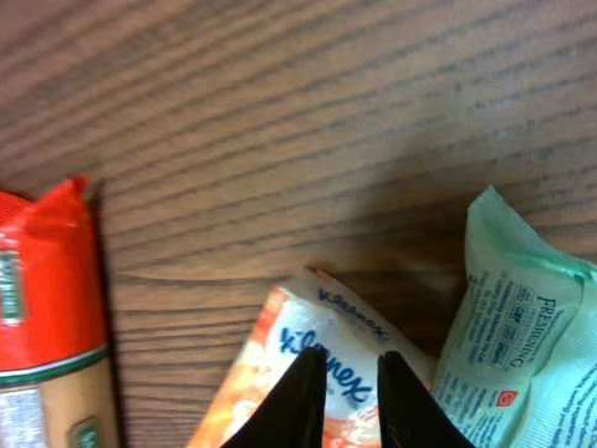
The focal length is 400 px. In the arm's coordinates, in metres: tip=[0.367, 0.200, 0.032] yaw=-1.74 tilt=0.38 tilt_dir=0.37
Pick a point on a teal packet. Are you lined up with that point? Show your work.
Teal packet: pixel (595, 360)
Where the gripper would land: (363, 345)
Error right in the image: about 0.058 m
Error up in the image: about 0.002 m
Image right, in the arm's axes = (cos(yaw), sin(yaw)) = (cos(-1.74), sin(-1.74)) = (-0.168, -0.986)
Image up, in the arm's axes = (-sin(yaw), cos(yaw)) = (0.986, -0.168)
Move = error right * image right + error up * image up = 0.058 * (-0.168, -0.986) + 0.002 * (0.986, -0.168) = (-0.008, -0.058) m
Goal = tip + move = (0.367, 0.200) + (-0.008, -0.058) = (0.359, 0.142) m
Distance to move = sqrt((-0.008)^2 + (-0.058)^2) = 0.059 m
Lined up (within 0.02 m)? 0.059 >= 0.02, so no
